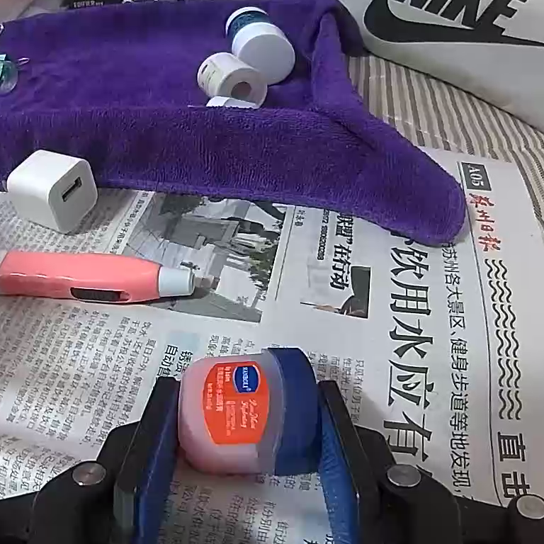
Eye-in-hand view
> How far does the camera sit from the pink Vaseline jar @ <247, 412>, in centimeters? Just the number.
10.4
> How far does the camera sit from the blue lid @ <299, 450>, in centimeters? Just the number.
10.0
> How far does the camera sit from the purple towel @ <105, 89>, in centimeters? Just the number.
25.6
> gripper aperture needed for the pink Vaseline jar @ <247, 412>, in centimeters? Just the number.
3.5
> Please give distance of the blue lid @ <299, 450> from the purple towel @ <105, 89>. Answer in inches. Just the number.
9.9
